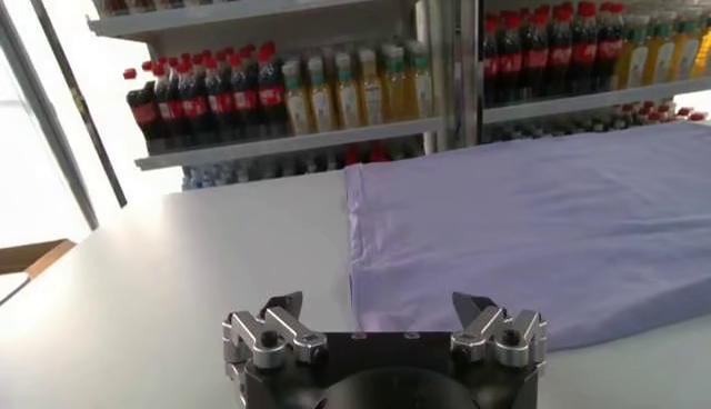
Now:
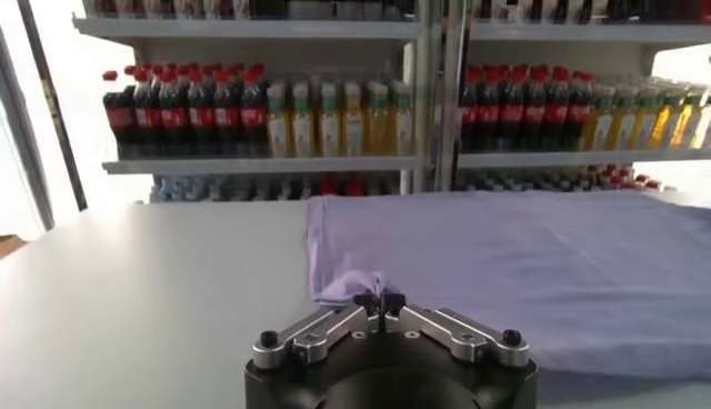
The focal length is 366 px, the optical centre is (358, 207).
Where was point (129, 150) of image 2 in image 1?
[157, 145]
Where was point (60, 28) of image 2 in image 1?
[78, 33]
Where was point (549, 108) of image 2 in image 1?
[577, 48]
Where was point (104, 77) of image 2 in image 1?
[125, 75]
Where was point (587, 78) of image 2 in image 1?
[616, 9]
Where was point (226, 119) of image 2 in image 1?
[245, 102]
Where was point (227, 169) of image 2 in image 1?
[252, 152]
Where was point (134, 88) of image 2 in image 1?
[154, 83]
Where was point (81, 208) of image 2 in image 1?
[122, 204]
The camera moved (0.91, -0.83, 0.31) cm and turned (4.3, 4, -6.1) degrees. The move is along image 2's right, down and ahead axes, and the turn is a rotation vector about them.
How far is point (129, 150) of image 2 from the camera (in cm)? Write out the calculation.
Same point in image 1: (157, 145)
Lens distortion: small
With the camera's turn undone = (157, 145) rotated by (-4.3, -4, 6.1) degrees = (132, 148)
Disparity in x = 132 - 129 = 3 px, too small to triangulate
Depth by eye: about 102.7 cm
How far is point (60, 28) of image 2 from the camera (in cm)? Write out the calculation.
Same point in image 1: (78, 33)
Lens distortion: small
With the camera's turn undone = (78, 33) rotated by (-4.3, -4, 6.1) degrees = (66, 27)
Disparity in x = 66 - 60 = 6 px, too small to triangulate
Depth by eye: about 141.3 cm
